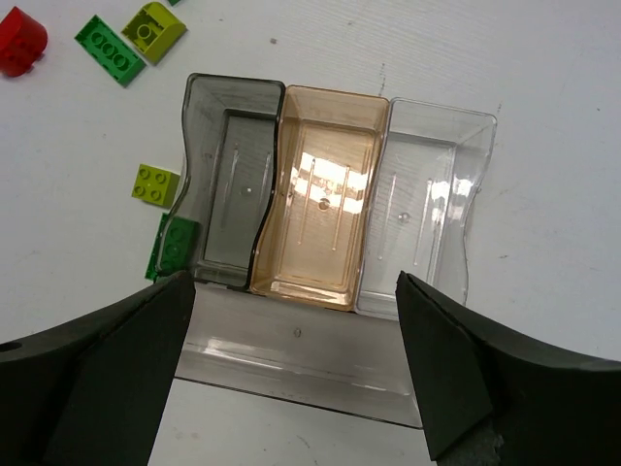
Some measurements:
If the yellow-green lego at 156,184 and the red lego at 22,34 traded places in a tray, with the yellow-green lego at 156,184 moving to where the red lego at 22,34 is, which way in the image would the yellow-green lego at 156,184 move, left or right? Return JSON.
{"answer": "left"}
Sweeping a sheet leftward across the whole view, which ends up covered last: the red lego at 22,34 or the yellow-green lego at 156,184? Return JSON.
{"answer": "the red lego"}
